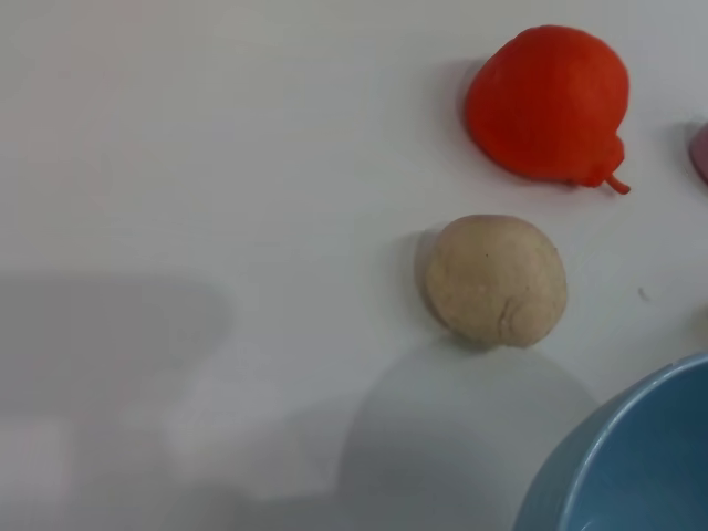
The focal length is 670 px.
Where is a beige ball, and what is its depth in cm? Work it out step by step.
Pixel: (495, 276)
Edge pixels: (425, 277), (565, 283)
Size in the image = √((565 − 425)² + (283 − 277)²) = 140 px
True size ≈ 5.9 cm
Distance from the camera = focal length × true size ÷ size in the image = 670 × 5.9 ÷ 140 = 28.2 cm
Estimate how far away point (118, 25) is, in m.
0.318
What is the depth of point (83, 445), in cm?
23.4
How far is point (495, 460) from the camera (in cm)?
28.6
